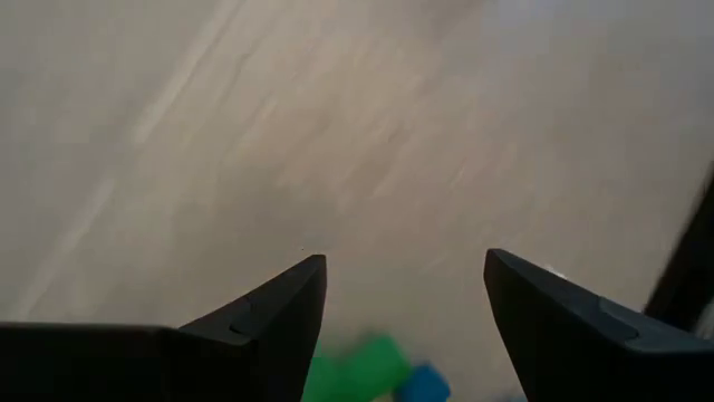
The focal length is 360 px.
Q1. What depth does the camera see the spot at pixel [147, 111] at? Report lengths in m. Tell me briefly.
A1. It's 0.185 meters away.

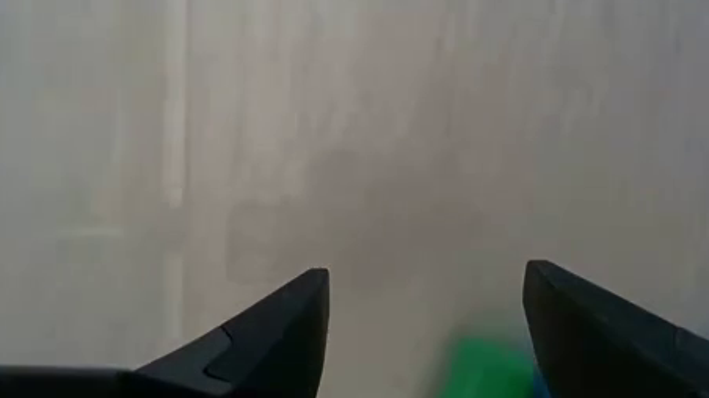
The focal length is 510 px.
Q2. What depth does the camera see the spot at pixel [369, 270] at? Report lengths in m. Tell me briefly.
A2. It's 0.196 meters away.

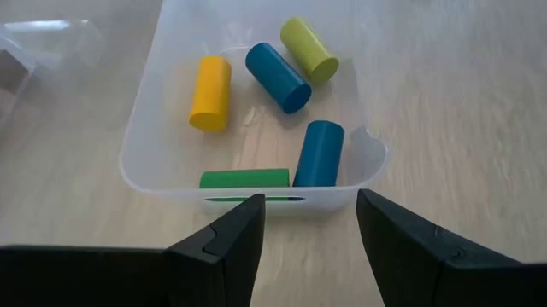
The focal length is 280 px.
Q3. What depth does the camera see the spot at pixel [96, 61] at? Report lengths in m. Tell me briefly.
A3. It's 0.292 meters away.

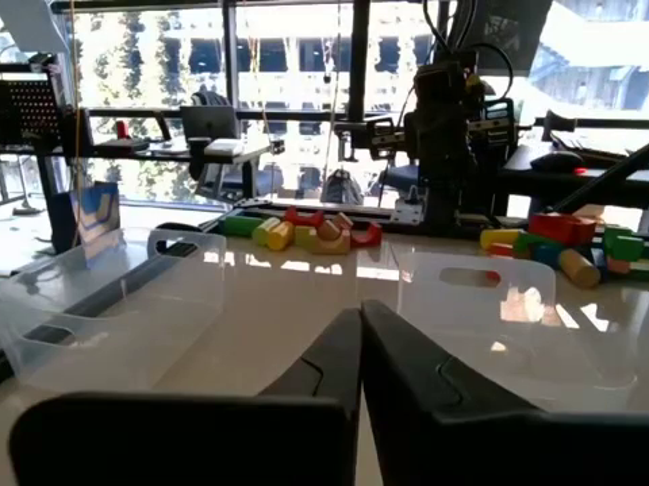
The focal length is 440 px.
Q4. What depth does the camera see the spot at pixel [296, 114] at? Report lengths in m. Tell me briefly.
A4. It's 3.255 meters away.

